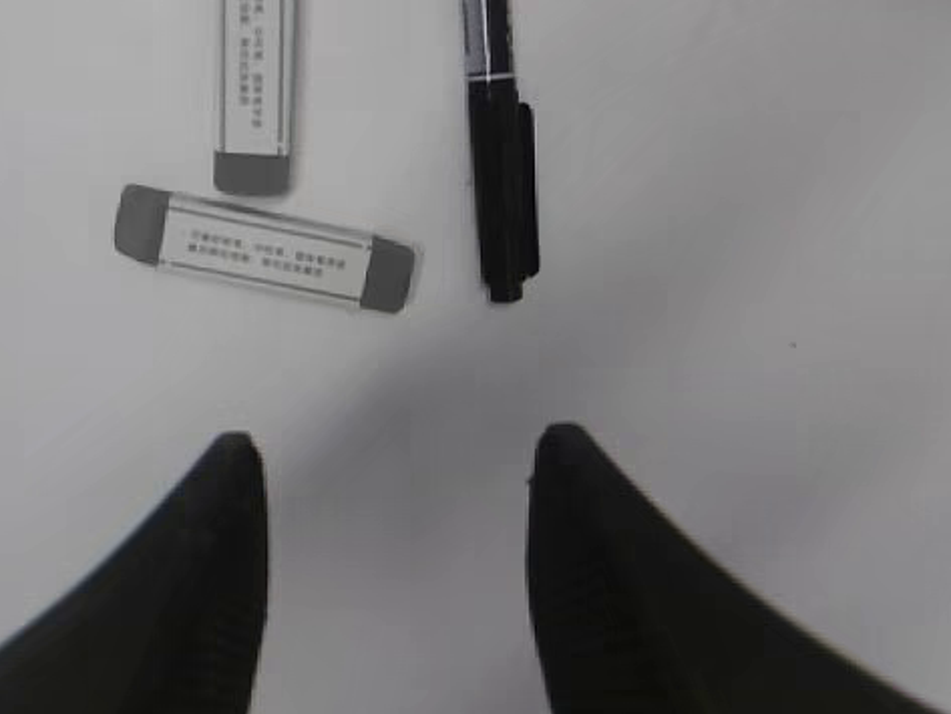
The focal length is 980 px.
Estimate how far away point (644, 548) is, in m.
0.090
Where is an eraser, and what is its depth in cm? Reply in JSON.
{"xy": [165, 230], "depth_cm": 20.9}
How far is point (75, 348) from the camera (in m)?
0.223
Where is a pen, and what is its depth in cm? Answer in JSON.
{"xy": [501, 123], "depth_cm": 21.1}
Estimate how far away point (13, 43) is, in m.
0.207
